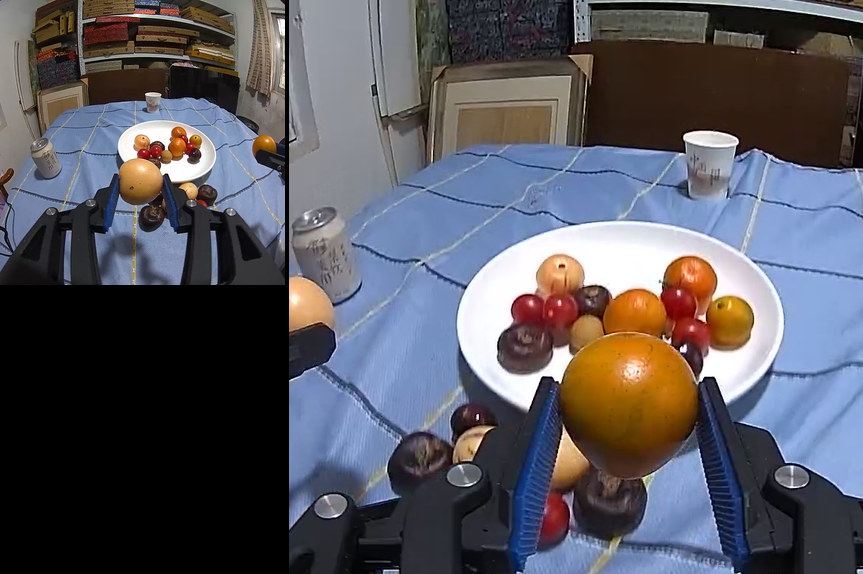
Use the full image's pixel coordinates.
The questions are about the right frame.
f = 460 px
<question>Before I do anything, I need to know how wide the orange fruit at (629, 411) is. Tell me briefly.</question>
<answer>Best guess: 35mm.</answer>
